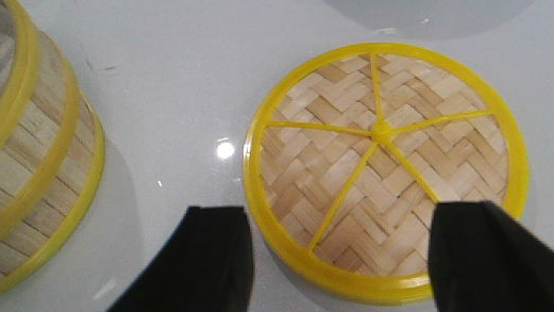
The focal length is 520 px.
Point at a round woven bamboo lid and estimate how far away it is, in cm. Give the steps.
Pixel: (376, 133)
Edge pixels: (281, 256), (478, 77)
Apparent size = √((478 − 281)² + (256 − 77)²) = 266 px
True size ≈ 21.7 cm
Depth = focal length × true size / apparent size = 520 × 21.7 / 266 = 42.4 cm
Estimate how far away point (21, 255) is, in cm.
37.5
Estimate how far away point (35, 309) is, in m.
0.379
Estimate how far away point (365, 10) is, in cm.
52.3
